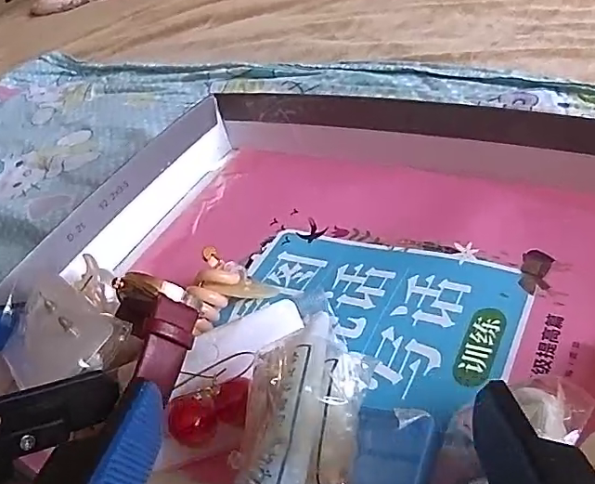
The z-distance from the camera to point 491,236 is 23.8 cm.
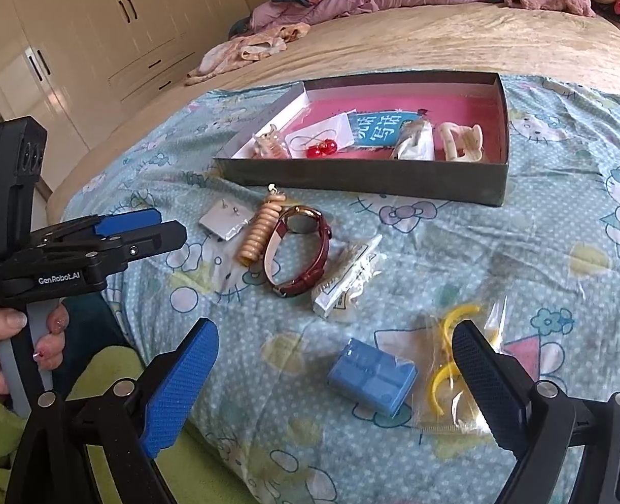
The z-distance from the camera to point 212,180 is 35.8 cm.
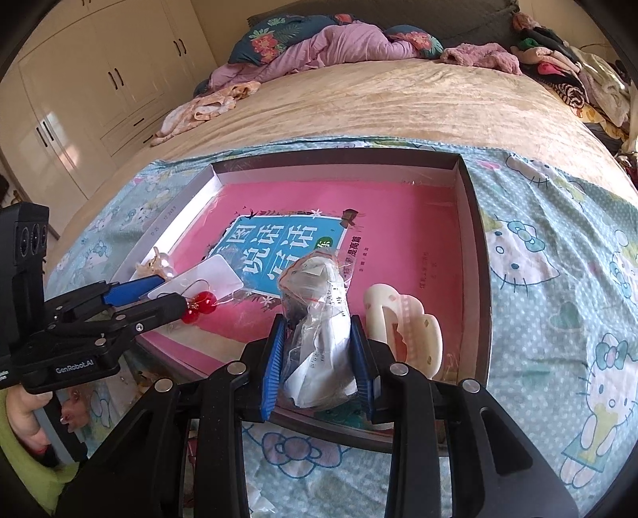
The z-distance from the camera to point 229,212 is 26.2 cm.
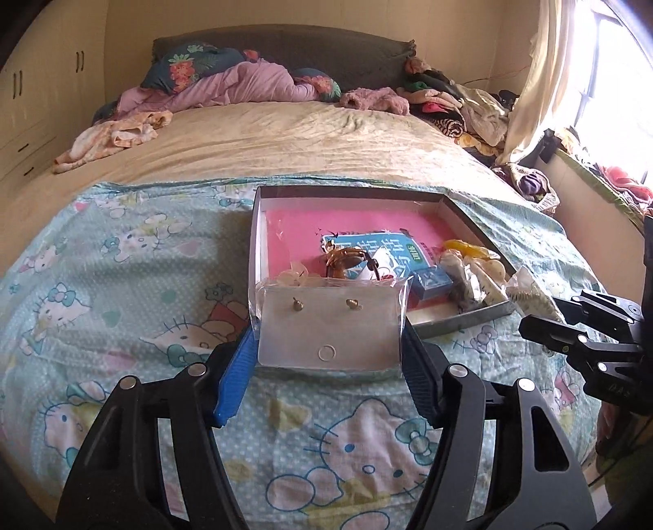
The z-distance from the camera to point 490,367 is 19.8 cm.
